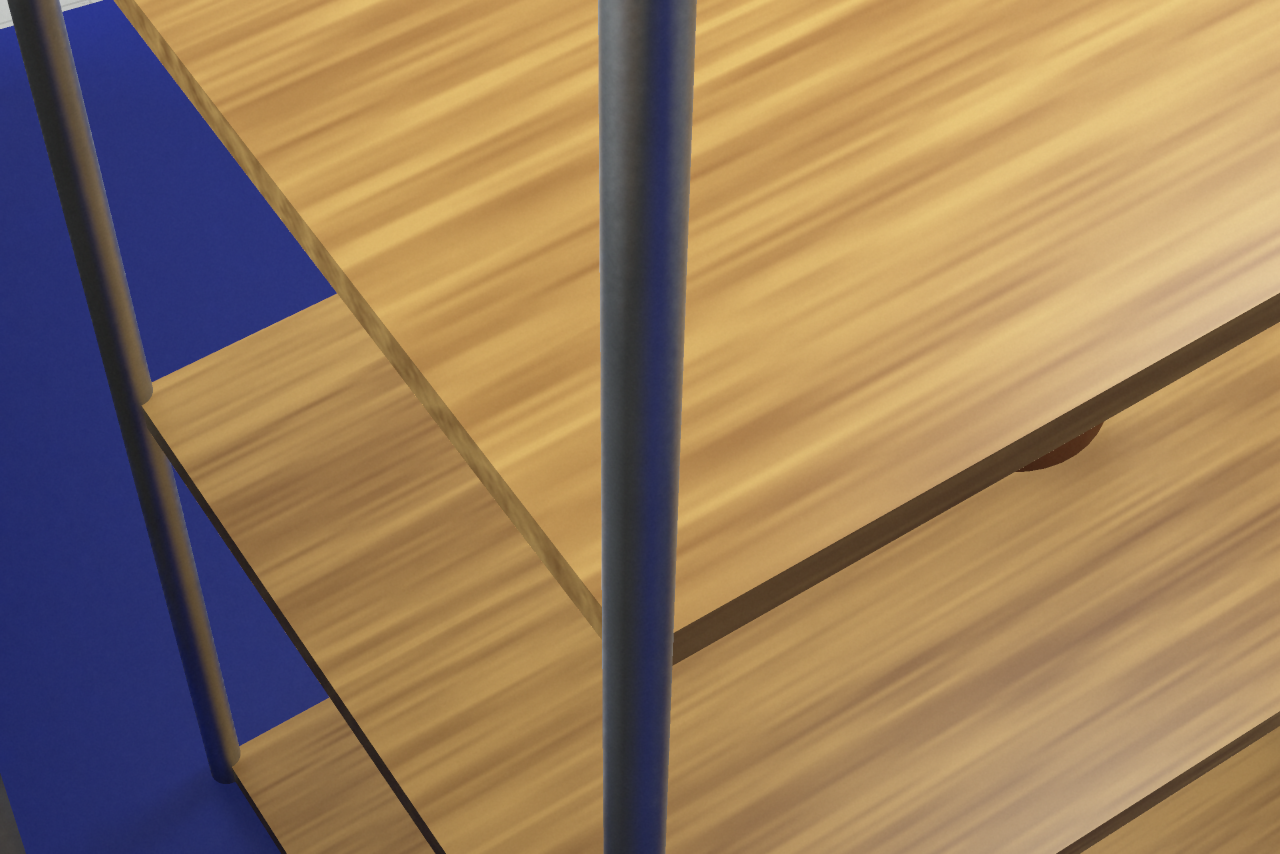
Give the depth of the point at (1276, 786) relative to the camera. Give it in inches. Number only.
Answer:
34.7
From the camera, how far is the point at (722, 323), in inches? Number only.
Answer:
18.2
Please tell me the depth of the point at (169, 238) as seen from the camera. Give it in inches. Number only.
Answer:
41.1
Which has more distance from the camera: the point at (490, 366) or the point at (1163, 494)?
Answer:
point at (1163, 494)
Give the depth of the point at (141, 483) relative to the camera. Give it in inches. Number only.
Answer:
29.3
